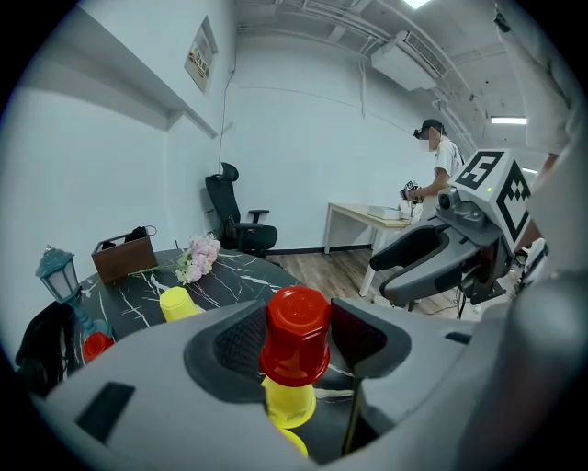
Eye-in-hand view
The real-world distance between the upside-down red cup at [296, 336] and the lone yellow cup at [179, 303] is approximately 0.20 metres.
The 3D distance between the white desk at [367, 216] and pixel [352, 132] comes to 1.28 metres.
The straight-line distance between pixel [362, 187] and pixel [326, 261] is 1.18 metres.
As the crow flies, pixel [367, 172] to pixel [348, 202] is 0.53 metres.
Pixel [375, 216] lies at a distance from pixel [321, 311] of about 1.24 metres.
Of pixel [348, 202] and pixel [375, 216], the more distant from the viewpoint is pixel [348, 202].
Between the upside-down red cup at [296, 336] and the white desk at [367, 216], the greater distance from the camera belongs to the white desk.
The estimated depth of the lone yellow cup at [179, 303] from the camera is 0.16 metres.
